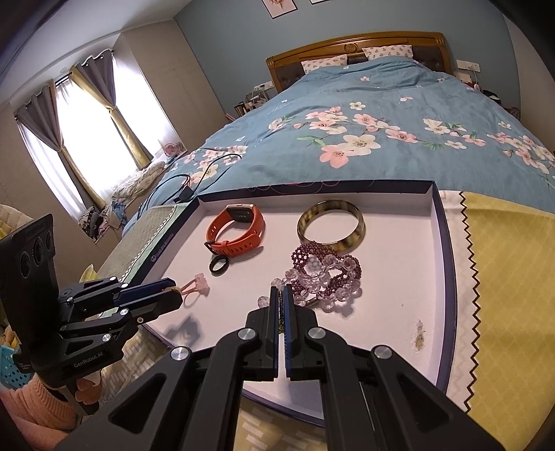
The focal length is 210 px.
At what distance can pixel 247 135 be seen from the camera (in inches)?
37.70

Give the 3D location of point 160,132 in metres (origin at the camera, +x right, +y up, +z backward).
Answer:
(-1.454, 1.329, -2.088)

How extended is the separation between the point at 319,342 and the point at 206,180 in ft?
2.457

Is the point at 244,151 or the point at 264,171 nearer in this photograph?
the point at 264,171

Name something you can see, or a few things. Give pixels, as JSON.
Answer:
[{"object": "pink ring", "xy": [198, 284]}]

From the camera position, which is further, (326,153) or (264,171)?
(264,171)

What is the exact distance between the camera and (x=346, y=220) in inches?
7.64

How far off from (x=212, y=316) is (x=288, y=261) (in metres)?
0.085

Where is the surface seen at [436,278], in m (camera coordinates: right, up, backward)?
(0.114, -0.028, -0.122)

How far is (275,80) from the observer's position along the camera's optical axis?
1.816m

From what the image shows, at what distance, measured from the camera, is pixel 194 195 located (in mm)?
676

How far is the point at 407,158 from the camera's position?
34.0cm

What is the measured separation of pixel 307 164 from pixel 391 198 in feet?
0.895

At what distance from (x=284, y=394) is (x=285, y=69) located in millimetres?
2404

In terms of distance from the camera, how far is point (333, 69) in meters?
1.307

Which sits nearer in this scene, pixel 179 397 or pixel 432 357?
pixel 179 397

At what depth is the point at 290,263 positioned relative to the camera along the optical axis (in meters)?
0.185

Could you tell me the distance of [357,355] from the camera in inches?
2.84
